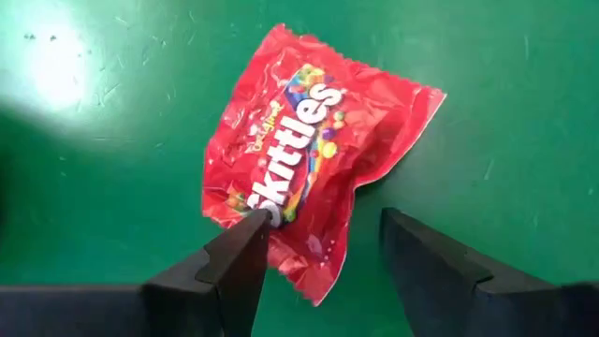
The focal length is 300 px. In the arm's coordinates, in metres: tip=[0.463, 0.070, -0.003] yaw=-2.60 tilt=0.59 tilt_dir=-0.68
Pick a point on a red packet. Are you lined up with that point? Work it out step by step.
Red packet: pixel (304, 149)
Where the gripper would land: (329, 224)
Gap right in the image ≈ -0.005 m
Gap up in the image ≈ 0.024 m
Image right, in the arm's axes = (cos(yaw), sin(yaw)) = (cos(-2.60), sin(-2.60)) = (-0.857, -0.516)
Image up, in the arm's axes = (-sin(yaw), cos(yaw)) = (0.516, -0.857)
Move = gap right · image right + gap up · image up = -0.005 · (-0.857, -0.516) + 0.024 · (0.516, -0.857) = (0.017, -0.018) m
Goal = tip + move = (0.463, 0.070) + (0.017, -0.018) = (0.480, 0.052) m
Length of the move = √(0.017² + (-0.018)²) = 0.025 m
Lined up (within 0.02 m)? 0.025 ≥ 0.02, so no
